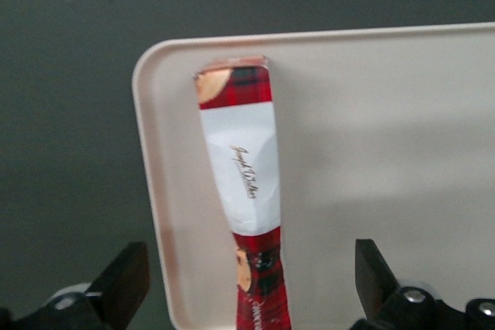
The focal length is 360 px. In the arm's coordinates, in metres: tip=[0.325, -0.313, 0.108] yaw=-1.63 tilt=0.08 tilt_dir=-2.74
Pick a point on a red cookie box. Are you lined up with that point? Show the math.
Red cookie box: pixel (251, 207)
Spot straight below the gripper: (251, 204)
Offset right in the image ≈ -0.001 m
Offset up in the image ≈ -0.001 m
Image right, in the arm's axes = (cos(yaw), sin(yaw)) = (cos(-1.63), sin(-1.63)) = (-0.059, -0.998)
Image up, in the arm's axes = (-sin(yaw), cos(yaw)) = (0.998, -0.059)
Move = offset right × image right + offset up × image up = -0.001 × (-0.059, -0.998) + (-0.001) × (0.998, -0.059) = (-0.001, 0.001) m
Target = tip + move = (0.325, -0.313) + (-0.001, 0.001) = (0.324, -0.312) m
Distance to move = √((-0.001)² + 0.001²) = 0.001 m
Lined up (within 0.02 m)? 0.001 < 0.02, so yes
